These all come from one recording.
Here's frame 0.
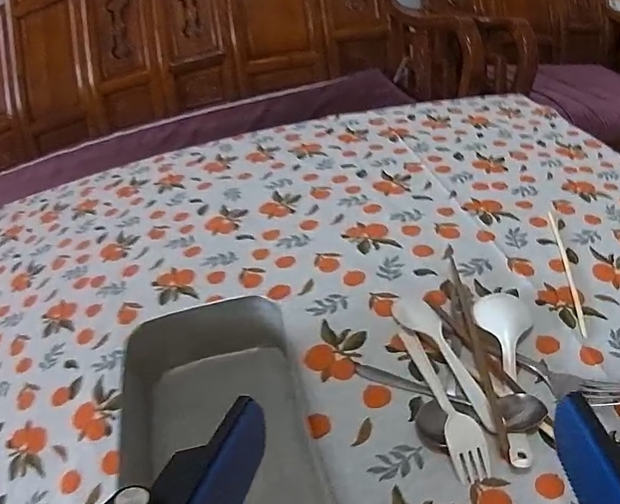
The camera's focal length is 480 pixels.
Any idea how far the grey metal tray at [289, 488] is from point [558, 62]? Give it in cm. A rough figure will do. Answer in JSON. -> {"result_cm": 163}
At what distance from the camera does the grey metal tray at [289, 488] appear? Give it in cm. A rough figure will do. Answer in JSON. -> {"result_cm": 28}
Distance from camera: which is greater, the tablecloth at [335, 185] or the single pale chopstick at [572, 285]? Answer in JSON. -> {"result": "tablecloth"}
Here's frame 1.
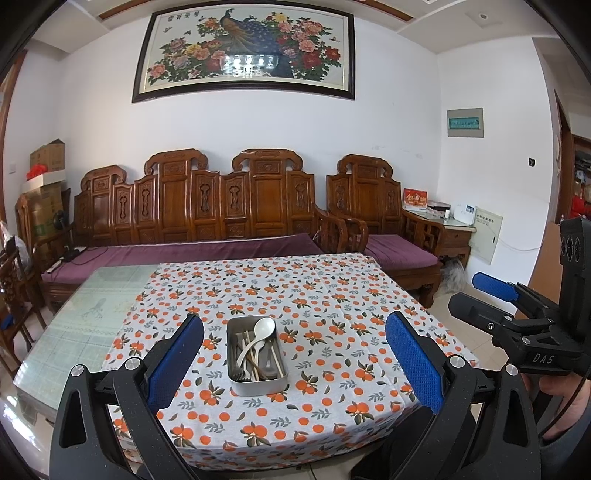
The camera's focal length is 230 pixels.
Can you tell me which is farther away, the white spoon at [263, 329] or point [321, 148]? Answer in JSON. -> {"result": "point [321, 148]"}
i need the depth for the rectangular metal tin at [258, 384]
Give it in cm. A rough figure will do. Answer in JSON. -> {"result_cm": 39}
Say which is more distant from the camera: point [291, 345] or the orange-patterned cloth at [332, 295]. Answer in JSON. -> {"result": "orange-patterned cloth at [332, 295]"}
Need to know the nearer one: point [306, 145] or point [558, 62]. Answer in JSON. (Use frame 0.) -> {"result": "point [306, 145]"}
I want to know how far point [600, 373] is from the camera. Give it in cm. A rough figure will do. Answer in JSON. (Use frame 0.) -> {"result_cm": 31}
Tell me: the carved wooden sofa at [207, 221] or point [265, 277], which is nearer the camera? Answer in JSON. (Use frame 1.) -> {"result": "point [265, 277]"}
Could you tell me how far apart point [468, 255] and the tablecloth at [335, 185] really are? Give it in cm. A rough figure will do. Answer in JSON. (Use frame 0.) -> {"result_cm": 21}
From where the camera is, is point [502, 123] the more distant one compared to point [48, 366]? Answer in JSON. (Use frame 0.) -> {"result": true}
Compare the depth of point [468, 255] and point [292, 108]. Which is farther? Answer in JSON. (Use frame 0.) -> {"result": "point [292, 108]"}
